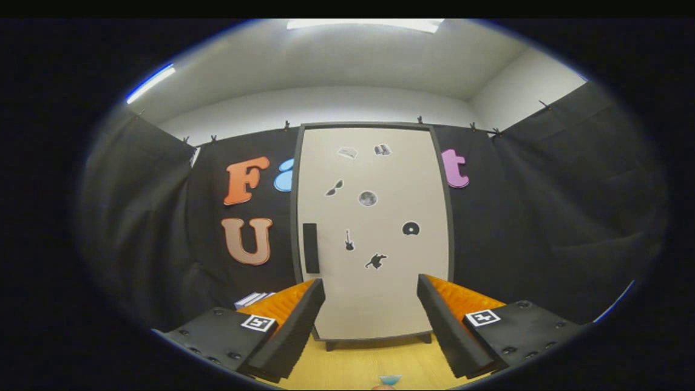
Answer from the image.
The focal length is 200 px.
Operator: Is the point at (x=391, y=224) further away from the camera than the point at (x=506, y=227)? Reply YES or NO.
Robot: NO
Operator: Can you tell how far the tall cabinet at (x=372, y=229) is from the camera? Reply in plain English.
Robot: Around 468 mm.
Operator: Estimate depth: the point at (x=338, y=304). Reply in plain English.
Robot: About 443 mm.
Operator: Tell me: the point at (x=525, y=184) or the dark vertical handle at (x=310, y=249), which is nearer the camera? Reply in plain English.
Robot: The nearer one is the dark vertical handle at (x=310, y=249).
